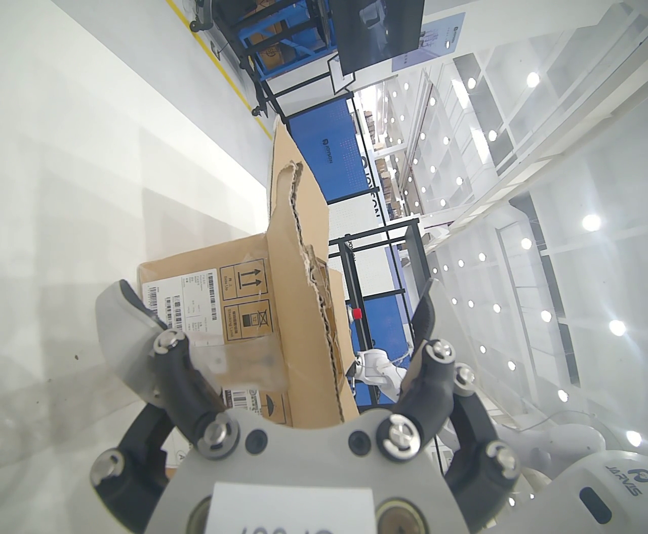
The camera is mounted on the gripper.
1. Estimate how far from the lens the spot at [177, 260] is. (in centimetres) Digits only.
24.2
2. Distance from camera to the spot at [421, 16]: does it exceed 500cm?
No.
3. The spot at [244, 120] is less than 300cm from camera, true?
Yes.
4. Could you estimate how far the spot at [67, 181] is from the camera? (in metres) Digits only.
0.204
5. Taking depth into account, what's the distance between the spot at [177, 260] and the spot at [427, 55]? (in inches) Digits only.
171.7
